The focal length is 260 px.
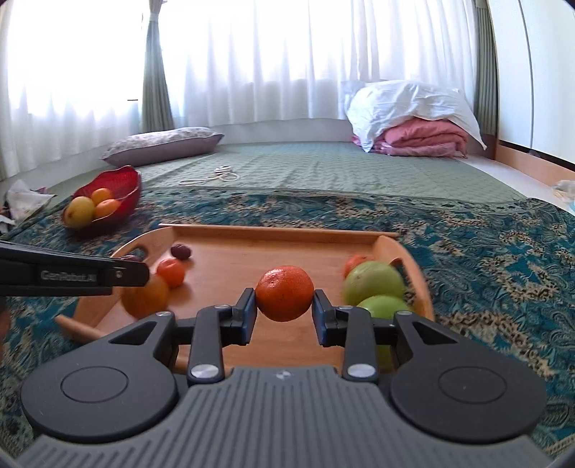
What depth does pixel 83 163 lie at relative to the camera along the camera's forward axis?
117.2 cm

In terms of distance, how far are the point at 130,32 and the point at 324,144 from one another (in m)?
1.615

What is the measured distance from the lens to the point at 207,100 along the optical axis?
5.364 feet

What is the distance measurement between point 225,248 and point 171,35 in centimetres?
189.0

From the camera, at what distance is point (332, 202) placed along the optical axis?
0.562 meters

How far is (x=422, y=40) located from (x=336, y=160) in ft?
3.780

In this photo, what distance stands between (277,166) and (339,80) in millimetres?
918

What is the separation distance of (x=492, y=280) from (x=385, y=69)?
1579 mm

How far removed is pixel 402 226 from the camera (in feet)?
1.428

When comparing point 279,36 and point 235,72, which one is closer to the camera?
point 279,36

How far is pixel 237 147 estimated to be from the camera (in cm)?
153.8

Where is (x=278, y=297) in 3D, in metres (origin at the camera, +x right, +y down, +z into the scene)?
(-0.003, 0.033, 0.129)

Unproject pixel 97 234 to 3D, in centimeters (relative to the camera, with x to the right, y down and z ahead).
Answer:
(-38.2, 1.1, 45.3)

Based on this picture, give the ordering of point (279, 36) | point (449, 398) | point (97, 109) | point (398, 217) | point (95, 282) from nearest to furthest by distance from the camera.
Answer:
point (449, 398)
point (95, 282)
point (398, 217)
point (97, 109)
point (279, 36)

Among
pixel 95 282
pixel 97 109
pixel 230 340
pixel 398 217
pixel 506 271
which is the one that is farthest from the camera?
pixel 97 109

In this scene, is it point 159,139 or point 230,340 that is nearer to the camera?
point 230,340

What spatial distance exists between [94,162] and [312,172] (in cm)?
127.0

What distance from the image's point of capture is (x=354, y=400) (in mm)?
47

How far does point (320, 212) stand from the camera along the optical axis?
0.518m

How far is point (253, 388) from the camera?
5.1 centimetres

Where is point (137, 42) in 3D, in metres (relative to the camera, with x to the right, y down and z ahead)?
(-1.059, -1.344, 1.364)

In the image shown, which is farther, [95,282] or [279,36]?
[279,36]

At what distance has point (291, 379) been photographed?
5.5 centimetres
